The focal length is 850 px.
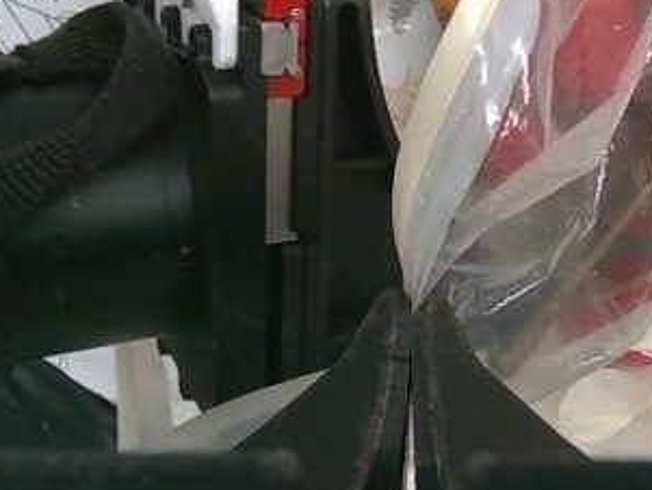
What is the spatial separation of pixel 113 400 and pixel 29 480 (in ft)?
1.01

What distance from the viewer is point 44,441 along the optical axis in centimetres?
33.9

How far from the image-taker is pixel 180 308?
17.2 cm

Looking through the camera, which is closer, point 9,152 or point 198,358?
point 9,152

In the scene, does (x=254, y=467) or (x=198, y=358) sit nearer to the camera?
(x=254, y=467)

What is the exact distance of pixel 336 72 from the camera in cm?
16.3

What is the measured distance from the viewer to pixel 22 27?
12.11 inches

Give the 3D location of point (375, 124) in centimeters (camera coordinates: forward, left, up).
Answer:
(17.2, -1.0, 2.4)

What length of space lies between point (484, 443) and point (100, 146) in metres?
0.09

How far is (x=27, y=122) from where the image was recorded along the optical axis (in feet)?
0.51

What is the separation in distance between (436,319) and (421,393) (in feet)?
0.10

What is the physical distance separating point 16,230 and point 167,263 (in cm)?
2.7

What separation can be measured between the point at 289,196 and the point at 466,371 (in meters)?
0.07

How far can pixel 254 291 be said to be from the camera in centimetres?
16.5

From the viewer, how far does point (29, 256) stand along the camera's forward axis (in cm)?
15.2

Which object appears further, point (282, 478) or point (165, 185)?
point (165, 185)

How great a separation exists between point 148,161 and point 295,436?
0.09m

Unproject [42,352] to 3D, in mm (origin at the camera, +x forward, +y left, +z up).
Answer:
(168, 53, -20)

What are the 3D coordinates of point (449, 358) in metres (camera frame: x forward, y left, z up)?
(0.109, -0.016, -0.015)

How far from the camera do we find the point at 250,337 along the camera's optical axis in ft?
0.55

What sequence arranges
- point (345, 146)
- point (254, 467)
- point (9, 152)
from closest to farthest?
point (254, 467)
point (9, 152)
point (345, 146)

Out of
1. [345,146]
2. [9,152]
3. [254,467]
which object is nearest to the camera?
[254,467]

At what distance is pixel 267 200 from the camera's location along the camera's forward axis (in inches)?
6.29
